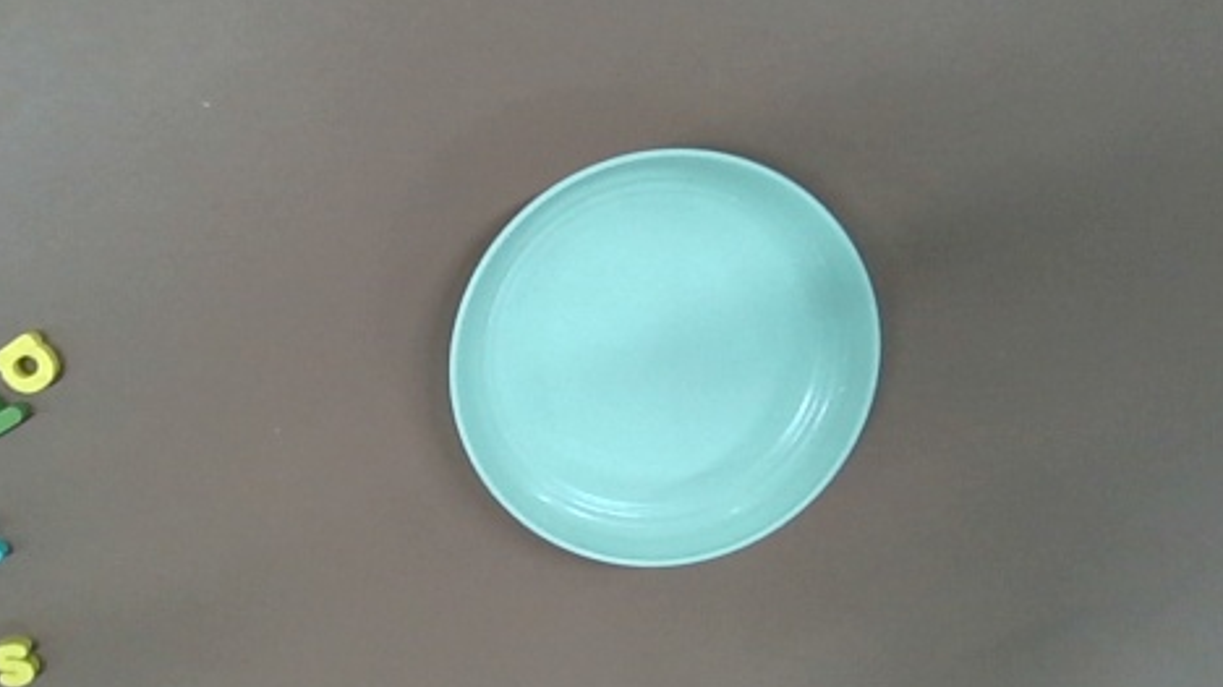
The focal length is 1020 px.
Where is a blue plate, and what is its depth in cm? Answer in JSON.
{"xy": [667, 335], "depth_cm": 47.6}
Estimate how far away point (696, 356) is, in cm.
47.9
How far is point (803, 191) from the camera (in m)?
0.44
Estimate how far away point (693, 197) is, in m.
0.45
